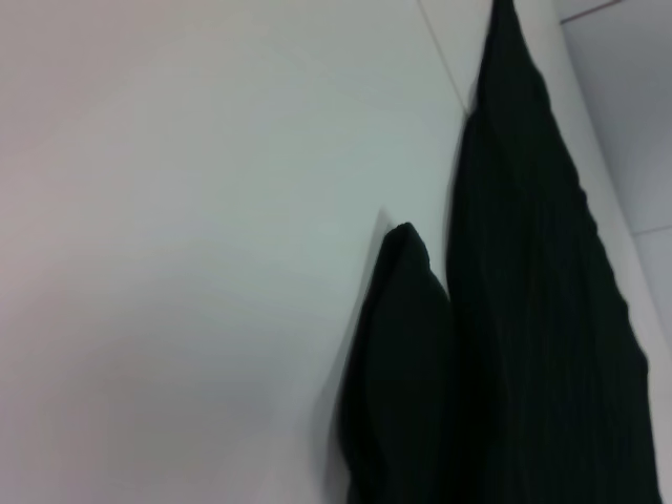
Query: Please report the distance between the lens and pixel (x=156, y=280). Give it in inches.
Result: 5.7 inches
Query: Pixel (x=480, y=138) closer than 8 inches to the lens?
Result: no
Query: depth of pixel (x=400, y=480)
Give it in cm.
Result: 21.7 centimeters
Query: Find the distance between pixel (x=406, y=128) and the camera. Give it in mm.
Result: 308 millimeters
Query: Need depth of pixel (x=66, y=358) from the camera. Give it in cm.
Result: 12.2 centimeters
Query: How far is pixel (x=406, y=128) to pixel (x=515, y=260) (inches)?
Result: 5.5 inches
